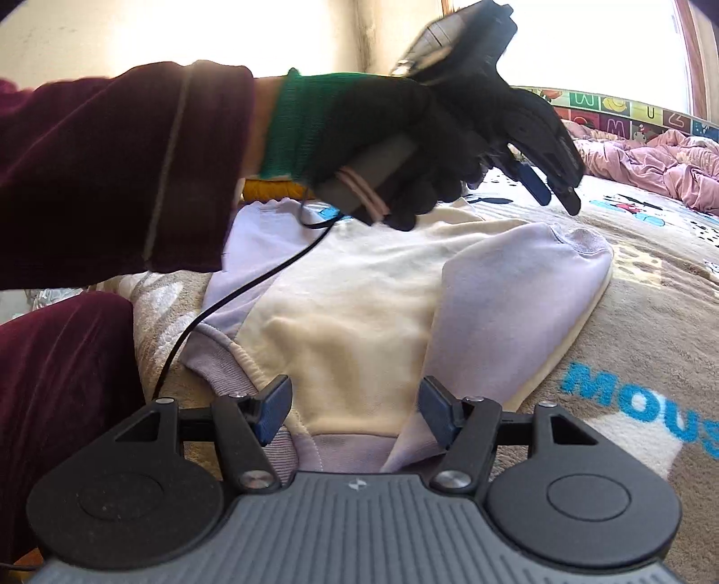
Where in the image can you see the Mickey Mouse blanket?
[652, 314]

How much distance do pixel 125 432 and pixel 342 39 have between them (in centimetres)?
273.2

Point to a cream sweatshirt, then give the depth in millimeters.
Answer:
(359,314), 227 millimeters

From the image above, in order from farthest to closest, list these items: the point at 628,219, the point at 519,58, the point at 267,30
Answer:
the point at 267,30
the point at 519,58
the point at 628,219

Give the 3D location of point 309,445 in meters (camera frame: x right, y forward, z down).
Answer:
(-0.020, 0.141, 0.064)

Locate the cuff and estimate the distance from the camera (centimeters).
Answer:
[580, 238], 28.5 centimeters

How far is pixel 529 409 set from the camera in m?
0.146

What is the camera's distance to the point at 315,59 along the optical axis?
1.869 metres

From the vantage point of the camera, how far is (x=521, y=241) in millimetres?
280

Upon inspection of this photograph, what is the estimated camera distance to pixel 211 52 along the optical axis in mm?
1416

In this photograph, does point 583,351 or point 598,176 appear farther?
point 598,176

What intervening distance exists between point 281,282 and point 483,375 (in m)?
0.179

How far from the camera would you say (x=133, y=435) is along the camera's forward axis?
0.219 feet

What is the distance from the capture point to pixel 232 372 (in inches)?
7.50

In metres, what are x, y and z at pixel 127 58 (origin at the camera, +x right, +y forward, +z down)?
(-1.212, 1.100, -1.307)

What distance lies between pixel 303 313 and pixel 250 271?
3.94 inches

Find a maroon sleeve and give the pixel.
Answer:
(112, 179)

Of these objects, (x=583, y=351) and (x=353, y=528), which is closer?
(x=353, y=528)

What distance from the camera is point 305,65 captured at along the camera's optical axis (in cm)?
184.5

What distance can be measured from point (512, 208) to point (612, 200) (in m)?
0.422

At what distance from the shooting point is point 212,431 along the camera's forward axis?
81 millimetres
